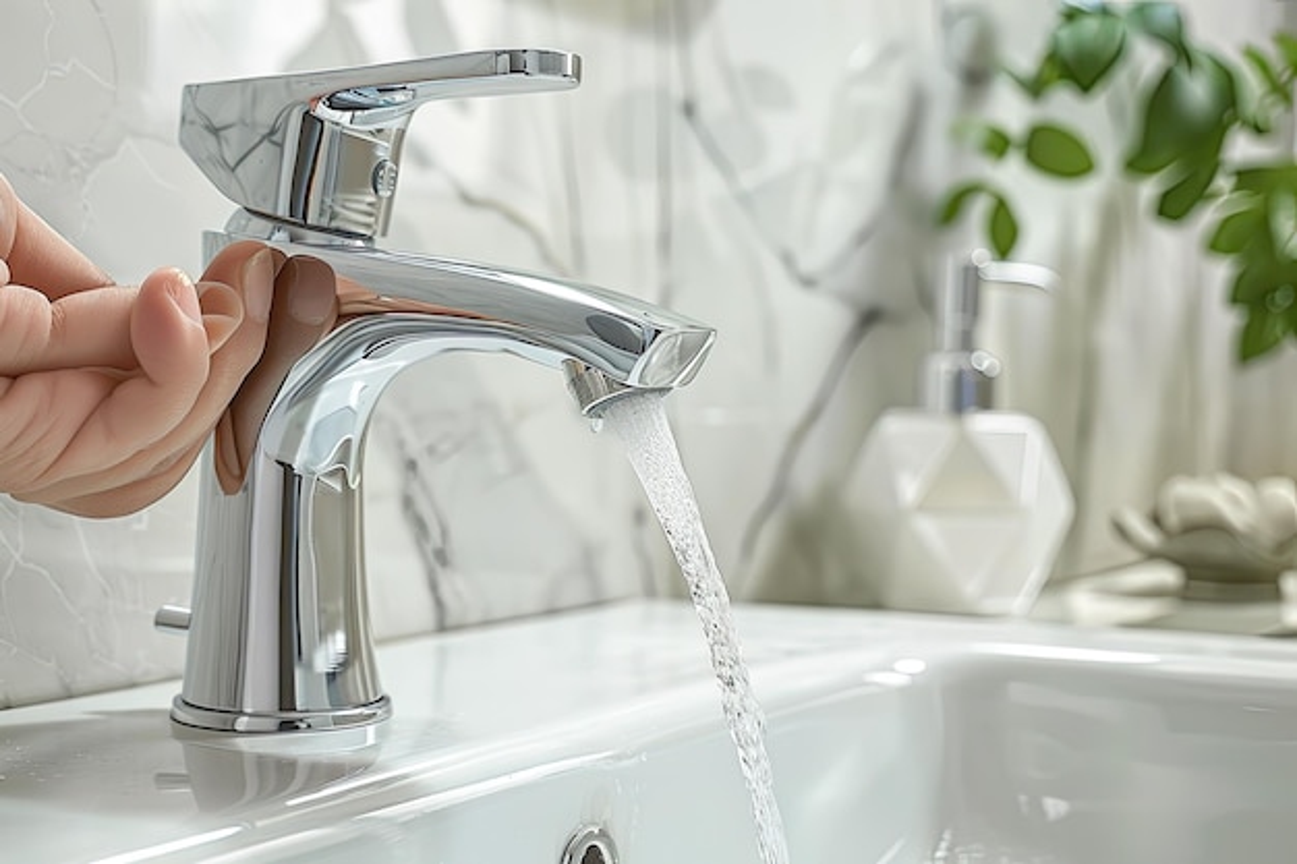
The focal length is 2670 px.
In the real world, how wide is the faucet lever handle seen at (x=338, y=129), in mm? Use a full sentence.

The width across the faucet lever handle seen at (x=338, y=129) works out to 42mm.

Is the soap dispenser seen at (x=960, y=475)'s width under 100mm? True or false?

True

I'm wondering whether the green leaf seen at (x=1184, y=114) is less wide than 90mm. True or false?

True

Can u tell how long the faucet base seen at (x=280, y=717) is
In mm, please. Use a full sentence.

Along its longest axis, the faucet base seen at (x=280, y=717) measures 56mm.

Which one is farther, camera-wise: the faucet lever handle seen at (x=338, y=129) or the soap dispenser seen at (x=960, y=475)? Use a full sentence.

Comparing the faucet lever handle seen at (x=338, y=129) with the soap dispenser seen at (x=960, y=475), the object at greater depth is the soap dispenser.

How far does the green leaf seen at (x=1184, y=114) sit from the faucet lever handle seen at (x=338, y=129), in mm? Use a full sentence.

Going straight from the faucet lever handle seen at (x=338, y=129) to the green leaf seen at (x=1184, y=114) covers 607mm.

